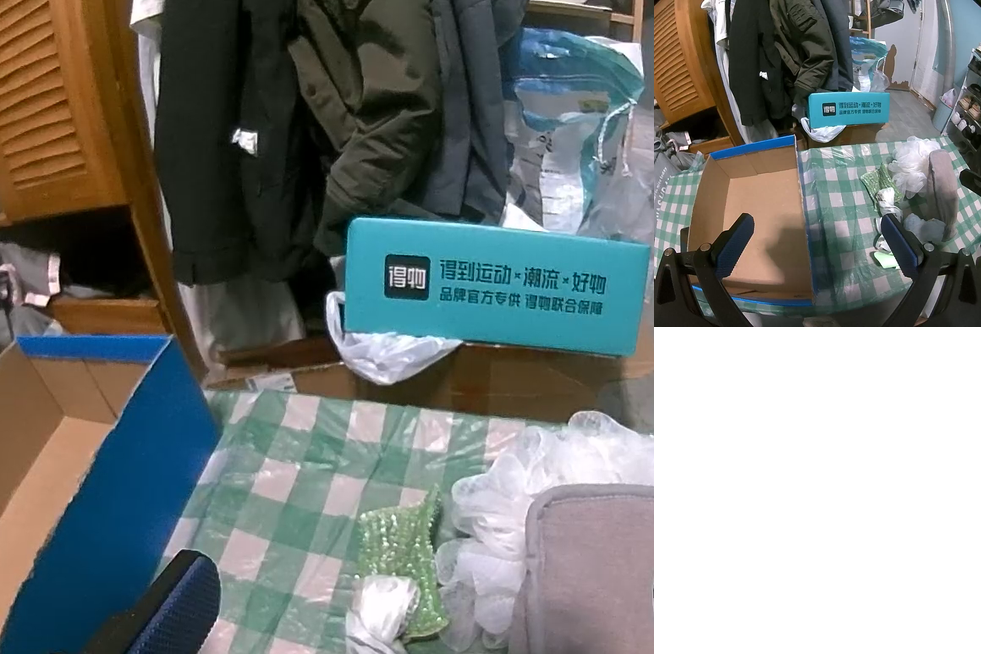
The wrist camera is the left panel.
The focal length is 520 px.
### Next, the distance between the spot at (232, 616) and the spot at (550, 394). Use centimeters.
48.4

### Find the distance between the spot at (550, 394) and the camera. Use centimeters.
62.1

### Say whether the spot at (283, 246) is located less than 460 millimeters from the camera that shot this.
no

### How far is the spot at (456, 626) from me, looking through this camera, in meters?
0.264

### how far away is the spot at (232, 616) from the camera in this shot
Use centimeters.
31.1

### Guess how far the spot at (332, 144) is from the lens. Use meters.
0.656

